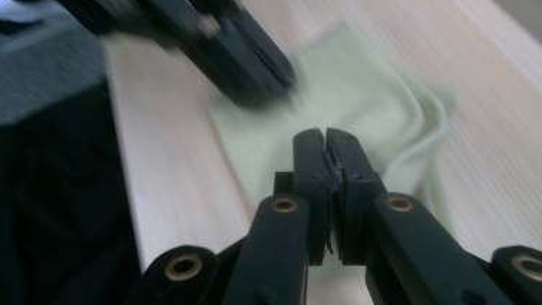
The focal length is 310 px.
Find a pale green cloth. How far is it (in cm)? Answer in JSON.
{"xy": [356, 95], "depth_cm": 15.2}
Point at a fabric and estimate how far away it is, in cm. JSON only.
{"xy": [65, 255], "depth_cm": 21.2}
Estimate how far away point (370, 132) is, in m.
0.142
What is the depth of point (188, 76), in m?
0.169
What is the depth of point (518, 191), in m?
0.125
